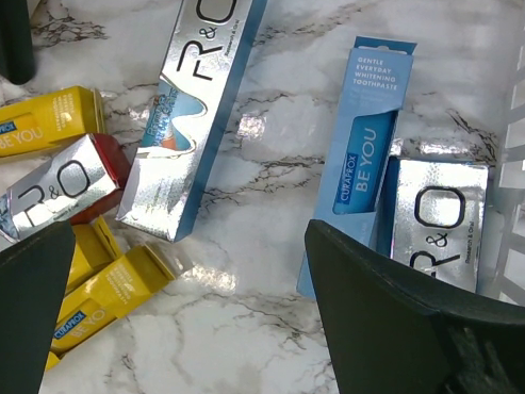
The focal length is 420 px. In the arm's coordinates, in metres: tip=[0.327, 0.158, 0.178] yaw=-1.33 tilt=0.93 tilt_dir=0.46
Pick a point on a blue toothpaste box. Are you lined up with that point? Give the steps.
Blue toothpaste box: pixel (379, 64)
Spot straight below the gripper: (258, 208)
Offset right in the picture: about 0.080 m
Offset up in the picture: about 0.088 m
Picture right, in the arm's axes = (cos(yaw), sin(yaw)) = (cos(-1.33), sin(-1.33)) = (0.238, -0.971)
Picture up, in the arm's axes = (-sin(yaw), cos(yaw)) = (0.971, 0.238)
Move = offset right * picture right + offset up * picture up = 0.080 * (0.238, -0.971) + 0.088 * (0.971, 0.238) = (0.104, -0.057) m
New position = tip + move = (0.327, 0.158) + (0.104, -0.057) = (0.431, 0.101) m
Length of the move = sqrt(0.104^2 + (-0.057)^2) = 0.119 m
Lined up (within 0.02 m)? 0.119 >= 0.02, so no
